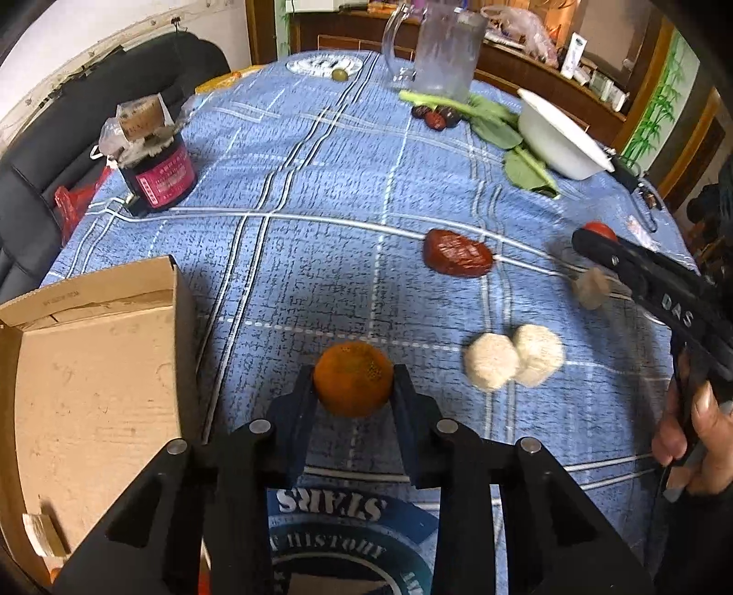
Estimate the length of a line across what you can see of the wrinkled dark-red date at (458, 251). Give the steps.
Real size ≈ 2.5 cm
Edge pixels: (453, 276), (462, 234)
Size in the image = √((462 - 453)² + (276 - 234)²) = 43 px
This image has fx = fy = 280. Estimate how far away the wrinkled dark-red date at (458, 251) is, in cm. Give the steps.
Distance = focal length × real size / size in the image = 280 × 2.5 / 43 = 16.3 cm
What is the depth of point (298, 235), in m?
0.172
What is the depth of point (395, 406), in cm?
9.9
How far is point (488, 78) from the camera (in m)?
0.556
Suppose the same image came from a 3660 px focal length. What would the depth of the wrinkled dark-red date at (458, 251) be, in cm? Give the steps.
Distance = focal length × real size / size in the image = 3660 × 2.5 / 43 = 212.8 cm
